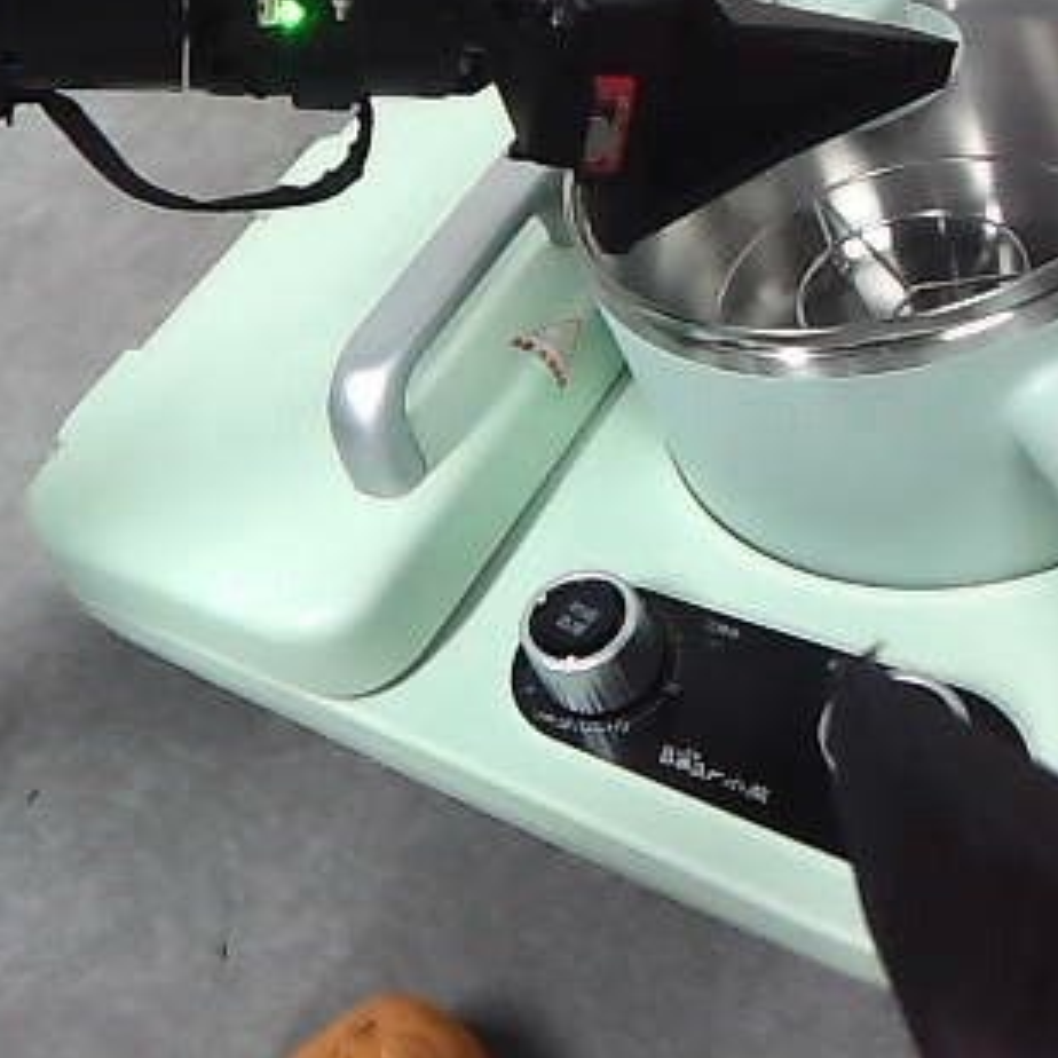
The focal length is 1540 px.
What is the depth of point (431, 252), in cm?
46.5
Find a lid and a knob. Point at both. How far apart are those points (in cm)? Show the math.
Lid: at (1028, 187), depth ≈ 40.7 cm
Knob: at (592, 644), depth ≈ 40.0 cm
Offset across the image ≈ 16.5 cm
Depth offset = 40.7 - 40.0 = 0.7 cm
Straight-line distance = sqrt(offset across the image^2 + depth offset^2) = sqrt(16.5^2 + 0.7^2) = 16.5 cm
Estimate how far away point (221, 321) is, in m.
0.558
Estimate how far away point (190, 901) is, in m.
0.491
